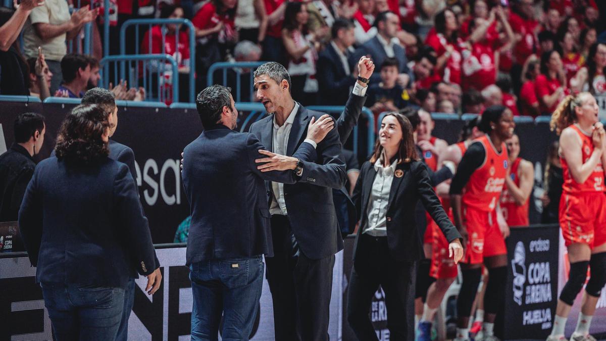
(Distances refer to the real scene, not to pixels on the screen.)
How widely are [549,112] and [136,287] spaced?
49.4 feet

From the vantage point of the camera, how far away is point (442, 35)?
2589cm

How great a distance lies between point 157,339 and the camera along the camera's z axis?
475 inches

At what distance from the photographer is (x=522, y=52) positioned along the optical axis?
2934 cm

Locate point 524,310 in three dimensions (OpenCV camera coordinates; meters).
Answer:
(2.19, 1.39, 15.70)

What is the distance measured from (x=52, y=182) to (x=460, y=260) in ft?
22.1

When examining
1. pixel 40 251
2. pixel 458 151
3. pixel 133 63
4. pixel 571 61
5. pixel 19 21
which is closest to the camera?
pixel 40 251

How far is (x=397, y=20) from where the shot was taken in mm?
21687

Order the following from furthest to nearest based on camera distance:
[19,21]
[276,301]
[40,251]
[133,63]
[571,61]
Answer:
[571,61], [133,63], [19,21], [276,301], [40,251]

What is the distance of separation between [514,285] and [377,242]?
399 centimetres

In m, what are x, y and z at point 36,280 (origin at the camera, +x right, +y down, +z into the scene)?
(-1.42, 0.58, 8.46)

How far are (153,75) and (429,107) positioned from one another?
3675 mm

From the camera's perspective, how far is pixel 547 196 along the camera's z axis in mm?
19766

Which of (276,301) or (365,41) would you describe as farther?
(365,41)

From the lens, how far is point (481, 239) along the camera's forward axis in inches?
573

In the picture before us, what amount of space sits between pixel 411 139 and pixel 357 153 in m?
5.26

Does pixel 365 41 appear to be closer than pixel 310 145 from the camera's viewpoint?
No

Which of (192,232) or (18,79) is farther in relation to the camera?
(18,79)

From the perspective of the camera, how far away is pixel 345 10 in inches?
938

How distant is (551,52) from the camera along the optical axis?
26.4m

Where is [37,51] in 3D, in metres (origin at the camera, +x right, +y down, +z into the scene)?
(-2.63, -1.18, 15.73)

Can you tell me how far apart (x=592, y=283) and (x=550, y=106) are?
1114 centimetres

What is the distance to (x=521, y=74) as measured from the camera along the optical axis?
28062 millimetres
